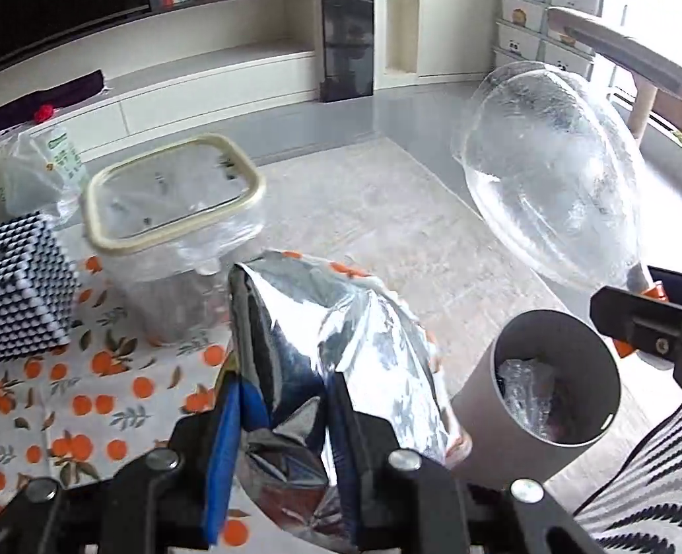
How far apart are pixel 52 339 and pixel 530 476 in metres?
0.633

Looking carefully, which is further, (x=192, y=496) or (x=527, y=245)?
(x=527, y=245)

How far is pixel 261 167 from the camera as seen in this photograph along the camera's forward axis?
4.360ft

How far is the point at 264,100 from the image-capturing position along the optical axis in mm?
1684

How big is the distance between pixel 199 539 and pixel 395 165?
1.379 metres

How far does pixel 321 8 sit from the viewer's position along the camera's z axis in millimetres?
1439

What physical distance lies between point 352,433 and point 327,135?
5.114ft

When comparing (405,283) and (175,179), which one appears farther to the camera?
(405,283)

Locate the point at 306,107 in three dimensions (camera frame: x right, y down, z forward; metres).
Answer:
(-0.138, -0.768, 1.722)

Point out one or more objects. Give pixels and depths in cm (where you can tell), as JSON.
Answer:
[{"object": "crumpled foil bag", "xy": [335, 345], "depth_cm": 12.4}, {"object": "clear tub", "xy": [177, 232]}, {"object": "grey bin", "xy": [556, 384]}]

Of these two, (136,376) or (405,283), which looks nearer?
(136,376)

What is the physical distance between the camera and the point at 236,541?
9.58 inches

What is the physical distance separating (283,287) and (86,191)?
294mm

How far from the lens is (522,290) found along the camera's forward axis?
3.162 ft

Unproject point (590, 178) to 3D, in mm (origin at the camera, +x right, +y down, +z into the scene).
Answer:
(86, -33, 116)

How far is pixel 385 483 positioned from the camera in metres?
0.073

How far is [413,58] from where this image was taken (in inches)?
74.53

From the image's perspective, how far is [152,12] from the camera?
119.0cm
